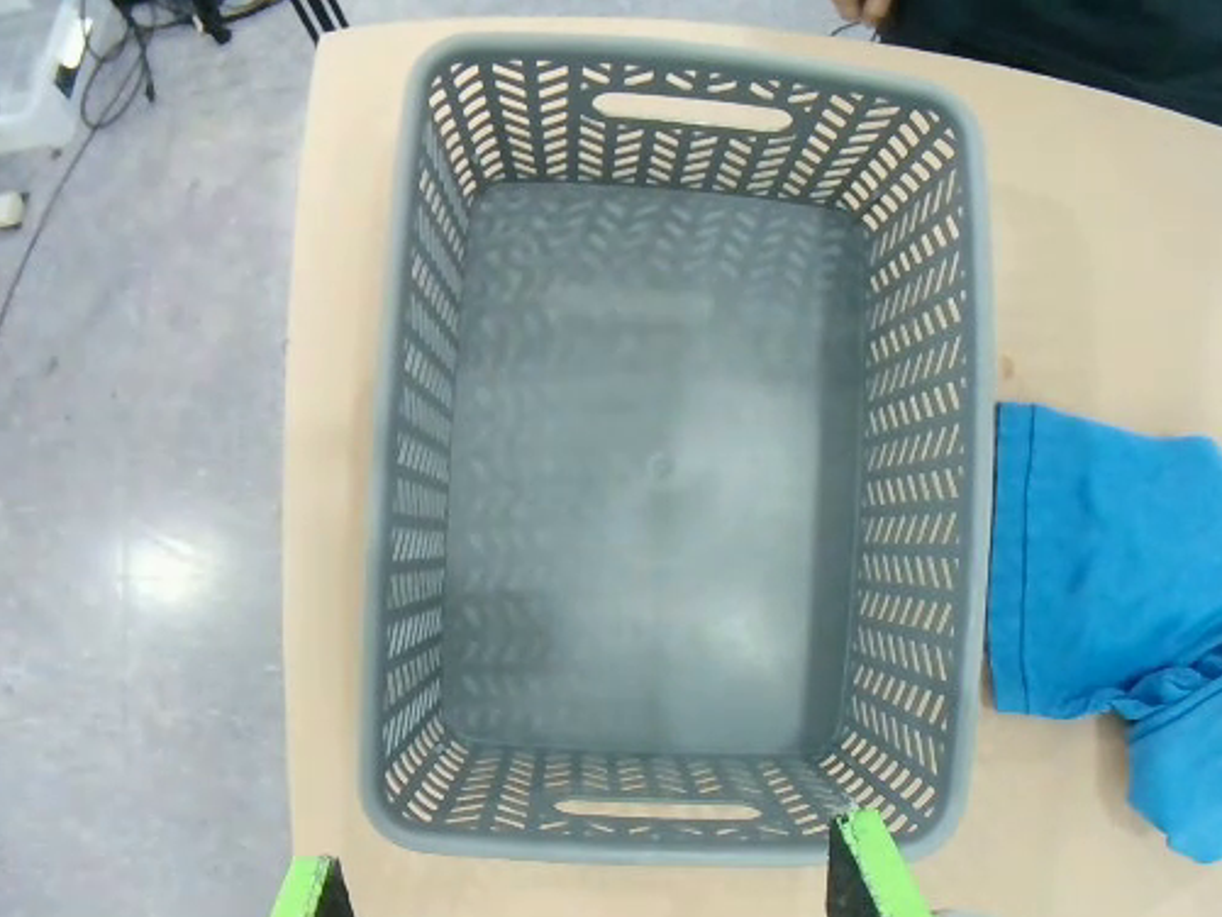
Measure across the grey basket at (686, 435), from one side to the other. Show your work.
Real span ≈ 21.9 cm
Opposite edges: (379, 437), (988, 472)
Span in the image = √((988 − 379)² + (472 − 437)²) = 610 px
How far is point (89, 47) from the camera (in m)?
1.18
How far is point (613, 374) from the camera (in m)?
0.42
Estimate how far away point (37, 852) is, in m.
1.29
